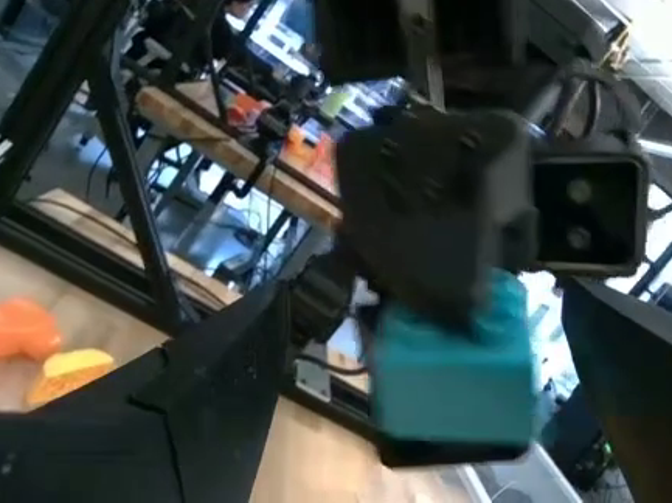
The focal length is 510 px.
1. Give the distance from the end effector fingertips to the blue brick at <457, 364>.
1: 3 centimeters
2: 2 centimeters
2
